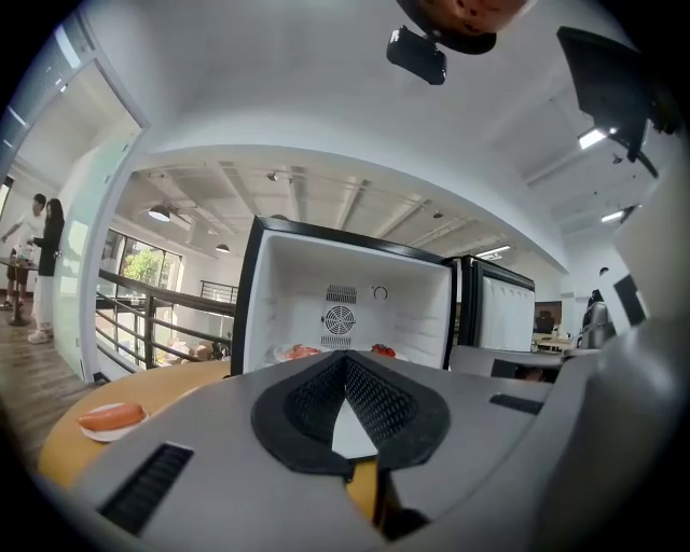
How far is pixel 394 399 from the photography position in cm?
6.3

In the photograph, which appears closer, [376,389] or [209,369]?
[376,389]

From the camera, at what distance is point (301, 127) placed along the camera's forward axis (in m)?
1.013

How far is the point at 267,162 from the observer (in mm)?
1086

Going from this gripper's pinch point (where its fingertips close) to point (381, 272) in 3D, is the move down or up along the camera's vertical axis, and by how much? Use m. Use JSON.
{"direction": "up", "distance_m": 0.052}

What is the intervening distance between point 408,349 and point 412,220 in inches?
163.94

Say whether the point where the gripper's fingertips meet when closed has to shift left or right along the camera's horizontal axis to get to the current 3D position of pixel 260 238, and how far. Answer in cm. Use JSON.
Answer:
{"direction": "left", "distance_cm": 13.5}

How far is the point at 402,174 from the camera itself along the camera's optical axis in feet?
3.647

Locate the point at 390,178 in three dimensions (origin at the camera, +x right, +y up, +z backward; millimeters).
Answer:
(388, 750, -1176)

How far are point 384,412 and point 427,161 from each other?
1702 millimetres

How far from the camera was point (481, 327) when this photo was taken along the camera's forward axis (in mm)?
248

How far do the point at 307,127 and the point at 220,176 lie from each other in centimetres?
289.0

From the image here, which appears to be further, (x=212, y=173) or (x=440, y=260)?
(x=212, y=173)

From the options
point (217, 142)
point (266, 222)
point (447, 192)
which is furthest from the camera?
point (447, 192)

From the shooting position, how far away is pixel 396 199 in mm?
3463

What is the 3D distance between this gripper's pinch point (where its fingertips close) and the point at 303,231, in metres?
0.195

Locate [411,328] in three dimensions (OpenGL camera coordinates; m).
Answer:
(0.178, -0.147, -0.390)

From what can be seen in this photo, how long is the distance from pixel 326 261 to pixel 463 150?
7.332ft

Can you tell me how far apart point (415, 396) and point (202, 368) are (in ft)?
2.550

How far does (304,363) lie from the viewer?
0.087m

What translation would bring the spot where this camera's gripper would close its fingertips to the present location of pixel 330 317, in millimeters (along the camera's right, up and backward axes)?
(-41, -72, -324)

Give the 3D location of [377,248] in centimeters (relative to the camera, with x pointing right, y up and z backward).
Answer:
(6.1, 4.0, -27.3)

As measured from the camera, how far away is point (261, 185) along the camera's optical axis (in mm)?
3245

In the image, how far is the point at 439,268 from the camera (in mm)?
306

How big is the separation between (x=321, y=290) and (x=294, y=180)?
11.083 feet

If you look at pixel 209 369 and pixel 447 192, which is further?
pixel 447 192

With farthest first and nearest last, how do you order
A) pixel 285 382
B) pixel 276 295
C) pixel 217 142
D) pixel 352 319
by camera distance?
1. pixel 217 142
2. pixel 352 319
3. pixel 276 295
4. pixel 285 382
